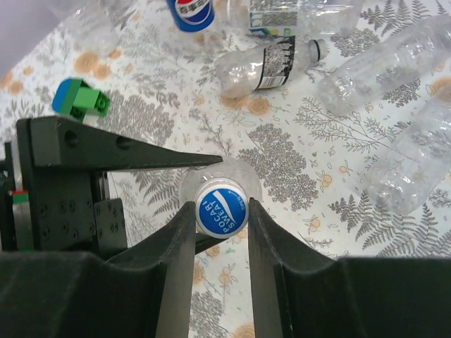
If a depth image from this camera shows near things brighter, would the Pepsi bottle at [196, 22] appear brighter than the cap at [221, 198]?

no

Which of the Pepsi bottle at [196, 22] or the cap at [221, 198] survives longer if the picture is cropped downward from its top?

the cap

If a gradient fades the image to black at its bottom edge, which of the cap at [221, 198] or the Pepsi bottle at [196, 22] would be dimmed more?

the cap

